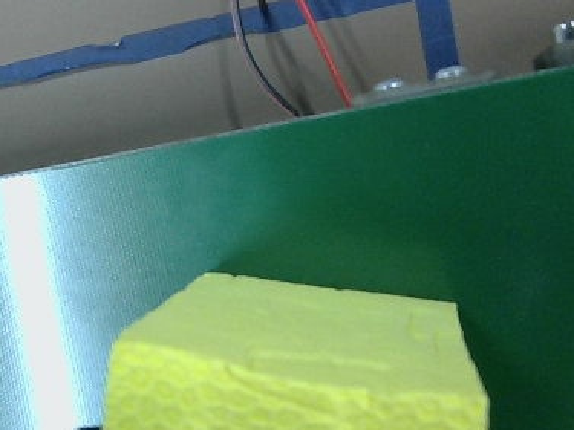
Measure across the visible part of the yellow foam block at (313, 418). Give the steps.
Physical size ~ 6.3 cm
Opposite edges: (104, 418), (485, 418)
Apparent size = 485 - 104 = 381 px
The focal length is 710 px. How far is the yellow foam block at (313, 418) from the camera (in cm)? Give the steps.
Depth = focal length * physical size / apparent size = 710 * 6.3 / 381 = 11.7 cm
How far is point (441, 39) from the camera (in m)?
0.227
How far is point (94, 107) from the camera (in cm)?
25.6
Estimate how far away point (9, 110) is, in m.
0.264
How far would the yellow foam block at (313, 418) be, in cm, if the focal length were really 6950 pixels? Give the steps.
Depth = focal length * physical size / apparent size = 6950 * 6.3 / 381 = 114.9 cm
